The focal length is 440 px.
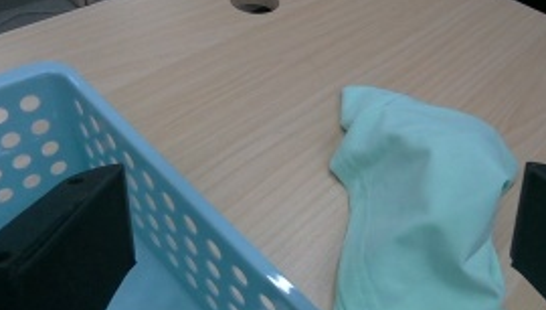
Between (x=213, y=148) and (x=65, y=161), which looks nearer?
(x=65, y=161)

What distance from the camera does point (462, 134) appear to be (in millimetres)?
240

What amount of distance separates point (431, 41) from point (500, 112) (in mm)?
104

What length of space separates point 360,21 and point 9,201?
337mm

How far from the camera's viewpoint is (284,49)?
0.39m

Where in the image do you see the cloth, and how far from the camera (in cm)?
[419,219], 21.1 cm

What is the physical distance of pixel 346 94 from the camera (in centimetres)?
33.9

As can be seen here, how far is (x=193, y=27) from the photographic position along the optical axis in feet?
1.30

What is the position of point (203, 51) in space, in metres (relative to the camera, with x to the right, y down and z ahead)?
(-0.059, -0.088, 0.376)

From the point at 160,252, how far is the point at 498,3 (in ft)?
1.52

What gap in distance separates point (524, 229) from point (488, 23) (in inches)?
16.91

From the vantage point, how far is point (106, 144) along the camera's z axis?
21.3 centimetres

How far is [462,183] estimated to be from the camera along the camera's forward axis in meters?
0.21

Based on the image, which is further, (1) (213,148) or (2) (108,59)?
(2) (108,59)

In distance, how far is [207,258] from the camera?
183 mm

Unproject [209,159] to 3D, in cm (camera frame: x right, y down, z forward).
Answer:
(-4.2, 0.3, 29.5)

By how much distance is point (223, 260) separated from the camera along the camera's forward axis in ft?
0.56

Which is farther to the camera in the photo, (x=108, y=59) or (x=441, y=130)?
(x=108, y=59)
